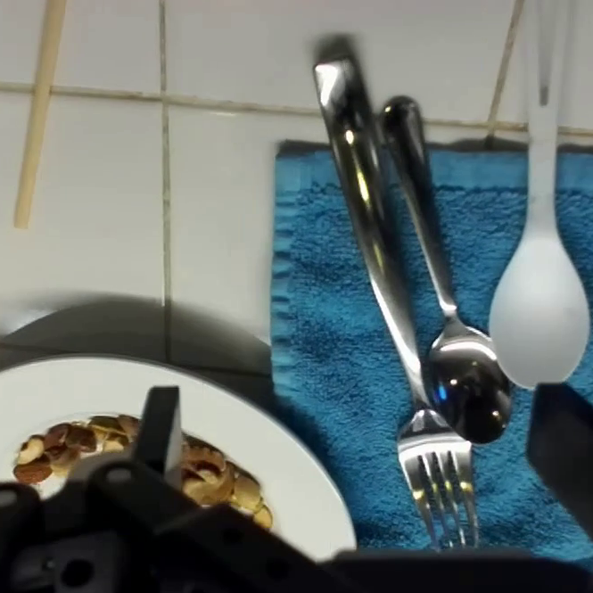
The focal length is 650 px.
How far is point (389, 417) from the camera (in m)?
0.274
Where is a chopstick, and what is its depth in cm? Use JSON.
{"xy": [30, 177], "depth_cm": 24.4}
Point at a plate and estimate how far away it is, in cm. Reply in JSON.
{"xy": [66, 389], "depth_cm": 26.7}
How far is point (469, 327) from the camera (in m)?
0.245
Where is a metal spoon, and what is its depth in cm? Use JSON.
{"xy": [470, 382], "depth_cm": 24.6}
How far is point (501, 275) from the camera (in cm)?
23.4
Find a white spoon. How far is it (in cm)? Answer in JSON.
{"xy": [538, 315], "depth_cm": 23.5}
